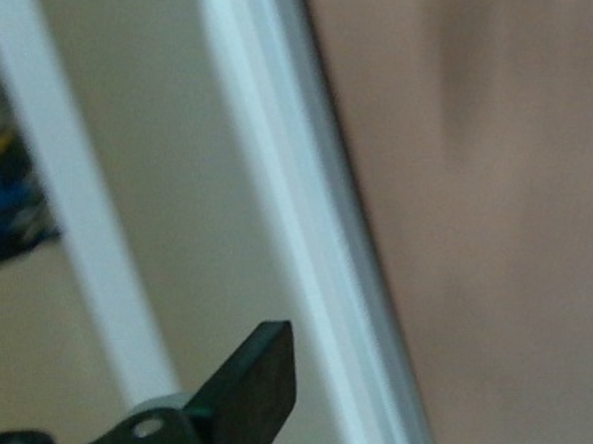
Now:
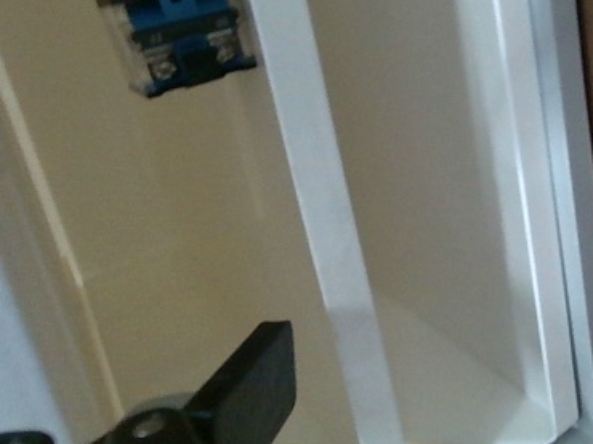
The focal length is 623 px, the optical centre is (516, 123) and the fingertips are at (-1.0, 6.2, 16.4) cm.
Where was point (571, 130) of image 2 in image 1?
[353, 255]
